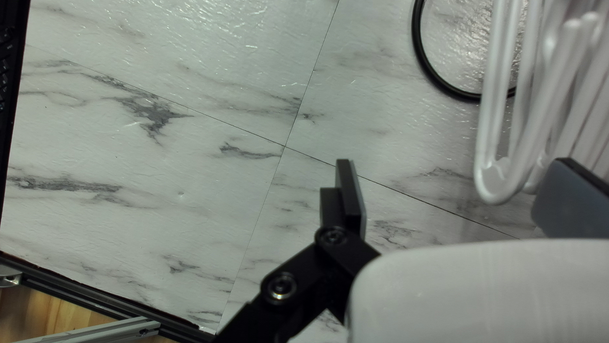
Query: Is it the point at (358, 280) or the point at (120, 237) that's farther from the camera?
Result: point at (120, 237)
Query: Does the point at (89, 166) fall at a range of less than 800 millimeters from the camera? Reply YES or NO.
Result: YES.
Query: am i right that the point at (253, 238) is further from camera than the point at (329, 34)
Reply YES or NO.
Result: YES.
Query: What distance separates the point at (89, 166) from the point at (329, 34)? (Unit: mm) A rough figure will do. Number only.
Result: 322
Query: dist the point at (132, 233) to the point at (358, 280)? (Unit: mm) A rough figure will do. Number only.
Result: 426
